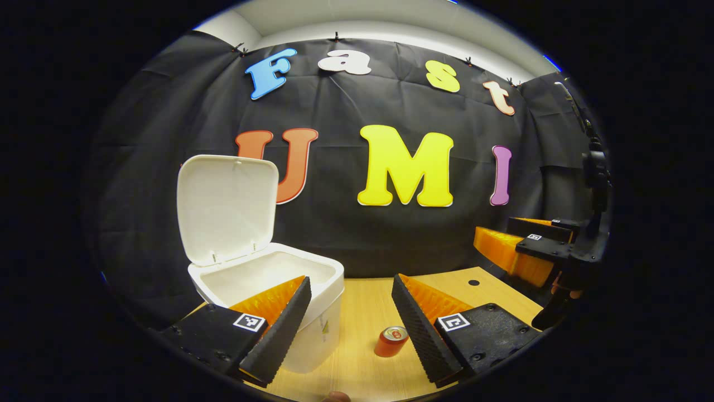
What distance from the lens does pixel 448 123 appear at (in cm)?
56.3

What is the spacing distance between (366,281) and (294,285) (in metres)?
0.565

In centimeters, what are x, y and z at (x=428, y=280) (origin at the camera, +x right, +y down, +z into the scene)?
(28.4, 33.4, 60.0)

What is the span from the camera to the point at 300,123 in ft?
1.769

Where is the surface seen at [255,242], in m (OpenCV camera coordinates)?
(-0.194, 0.081, 0.301)

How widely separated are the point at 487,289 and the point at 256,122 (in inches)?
44.27

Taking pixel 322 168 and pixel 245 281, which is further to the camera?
pixel 322 168

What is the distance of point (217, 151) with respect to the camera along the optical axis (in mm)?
498

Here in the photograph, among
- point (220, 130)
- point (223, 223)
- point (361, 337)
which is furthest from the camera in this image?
point (220, 130)

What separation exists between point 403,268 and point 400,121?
62.0 centimetres

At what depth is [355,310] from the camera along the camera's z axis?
447mm

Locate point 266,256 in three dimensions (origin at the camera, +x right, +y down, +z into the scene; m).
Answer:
(-0.175, 0.114, 0.307)

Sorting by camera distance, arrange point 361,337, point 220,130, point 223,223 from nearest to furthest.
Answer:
point 223,223
point 361,337
point 220,130

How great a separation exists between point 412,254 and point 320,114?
66.7 cm

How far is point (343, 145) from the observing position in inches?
21.71

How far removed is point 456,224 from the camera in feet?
1.988

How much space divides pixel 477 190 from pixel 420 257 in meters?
0.376

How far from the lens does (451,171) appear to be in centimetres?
57.4

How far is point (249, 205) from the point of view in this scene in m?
0.271

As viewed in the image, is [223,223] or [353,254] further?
[353,254]

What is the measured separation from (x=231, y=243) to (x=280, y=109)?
553 millimetres

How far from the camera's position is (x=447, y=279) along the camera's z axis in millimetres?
591

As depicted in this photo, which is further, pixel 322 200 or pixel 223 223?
pixel 322 200
